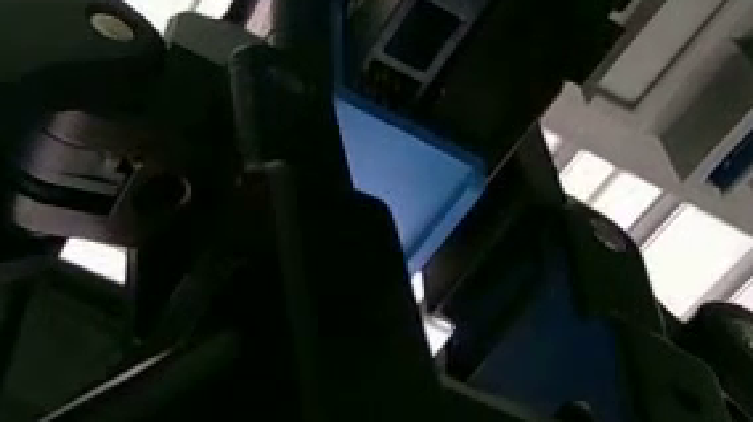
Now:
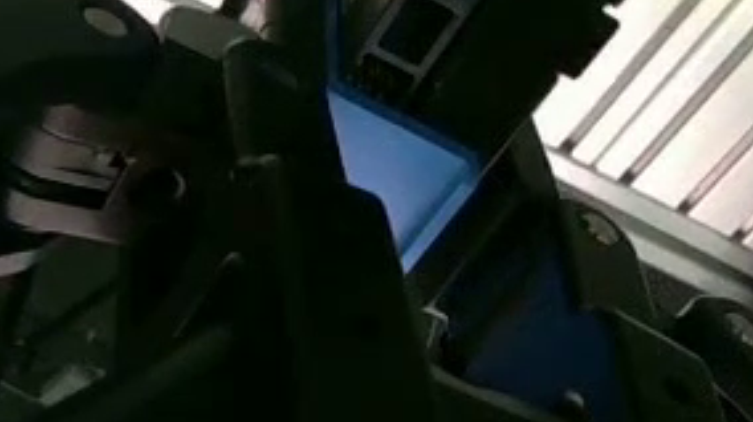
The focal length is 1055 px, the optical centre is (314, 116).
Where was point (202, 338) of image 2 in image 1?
on the gripper
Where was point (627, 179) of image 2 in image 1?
out of view
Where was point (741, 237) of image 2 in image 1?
out of view
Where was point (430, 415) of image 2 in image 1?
on the gripper
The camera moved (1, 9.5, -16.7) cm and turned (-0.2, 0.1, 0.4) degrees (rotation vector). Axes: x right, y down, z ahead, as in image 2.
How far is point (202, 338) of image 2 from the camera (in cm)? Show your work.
In image 1: it moves with the camera, so can't triangulate
Depth: about 8.7 cm
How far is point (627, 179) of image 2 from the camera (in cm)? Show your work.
In image 1: out of view, so can't triangulate
Depth: about 55.9 cm
